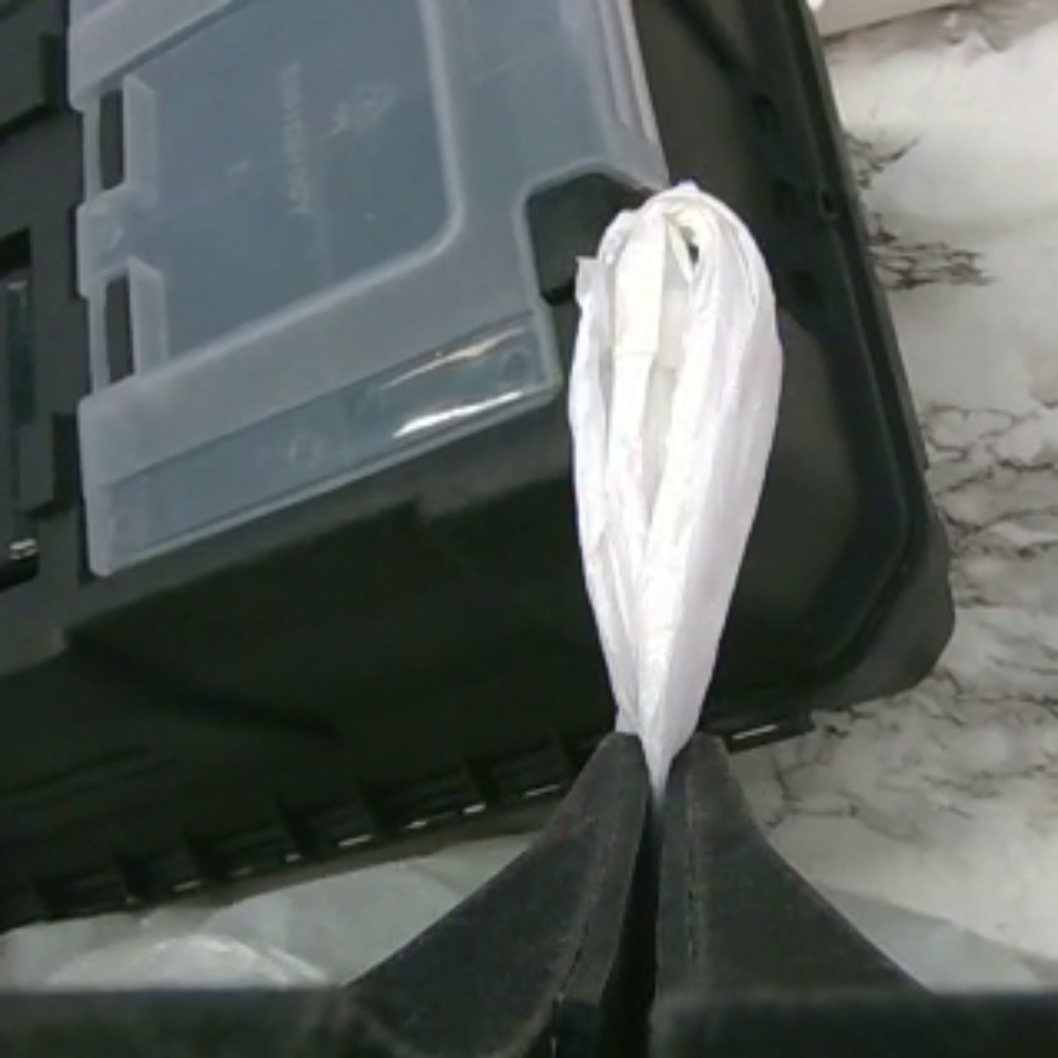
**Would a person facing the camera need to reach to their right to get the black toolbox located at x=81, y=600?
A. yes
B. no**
A. yes

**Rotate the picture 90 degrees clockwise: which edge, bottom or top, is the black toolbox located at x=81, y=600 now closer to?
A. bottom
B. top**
B. top

